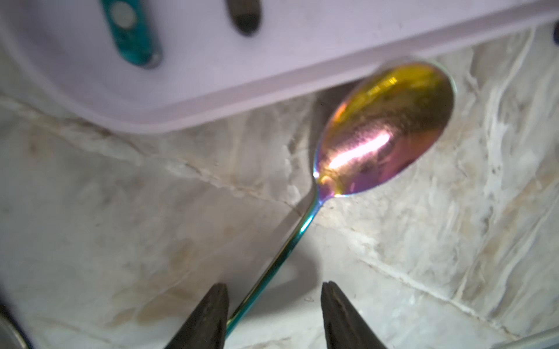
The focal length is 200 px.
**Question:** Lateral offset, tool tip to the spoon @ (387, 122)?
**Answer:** 3.9 cm to the right

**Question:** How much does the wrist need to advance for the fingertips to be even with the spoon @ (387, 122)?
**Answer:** 0.8 cm

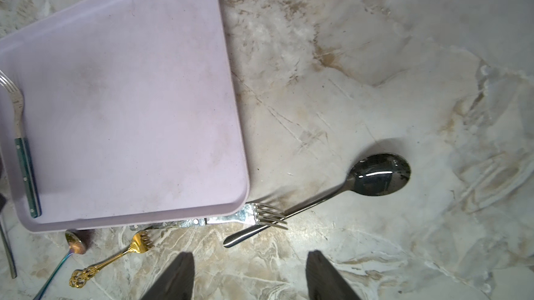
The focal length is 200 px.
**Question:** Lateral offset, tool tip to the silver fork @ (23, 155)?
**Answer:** 34.2 cm to the left

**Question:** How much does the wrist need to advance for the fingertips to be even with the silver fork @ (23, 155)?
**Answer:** 20.0 cm

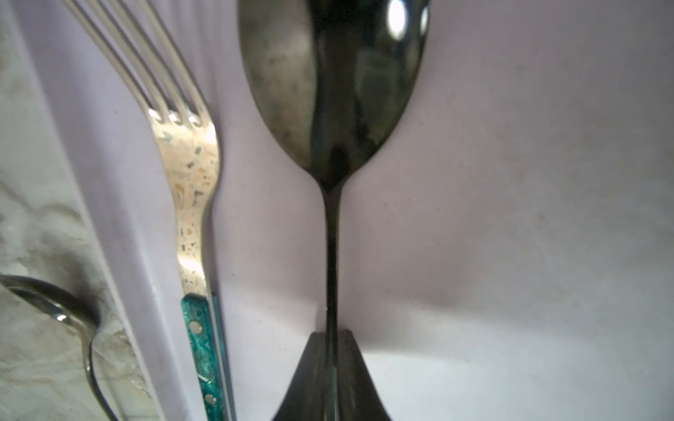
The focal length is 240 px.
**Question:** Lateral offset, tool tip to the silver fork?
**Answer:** 4.7 cm to the left

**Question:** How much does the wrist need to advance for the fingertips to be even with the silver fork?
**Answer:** 1.3 cm

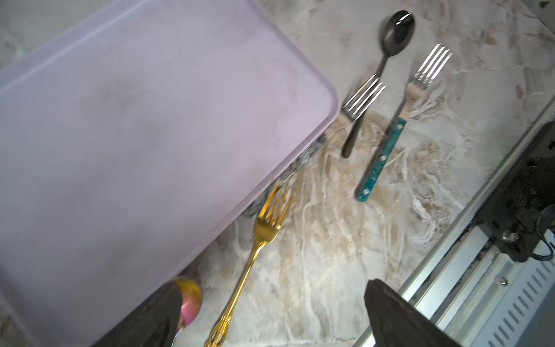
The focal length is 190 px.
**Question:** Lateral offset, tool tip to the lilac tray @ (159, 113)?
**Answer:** 12.9 cm to the left

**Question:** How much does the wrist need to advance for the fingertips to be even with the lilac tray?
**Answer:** 16.2 cm

